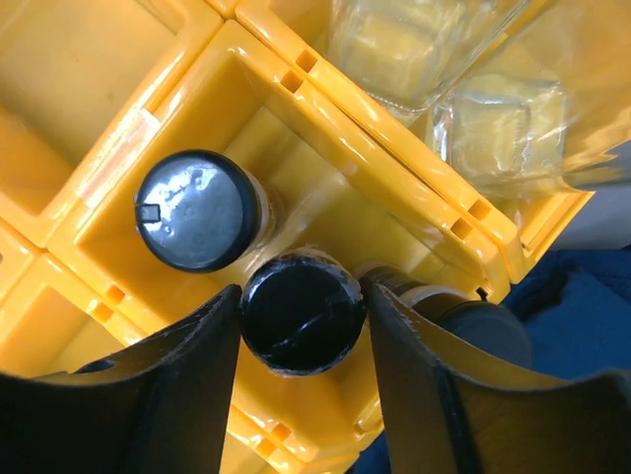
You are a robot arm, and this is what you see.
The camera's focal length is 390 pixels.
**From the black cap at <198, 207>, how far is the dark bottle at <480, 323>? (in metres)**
~0.099 metres

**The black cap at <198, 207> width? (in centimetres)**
~4.0 centimetres

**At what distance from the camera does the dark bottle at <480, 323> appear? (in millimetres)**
~127 millimetres

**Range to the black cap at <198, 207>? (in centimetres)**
~12.3 centimetres

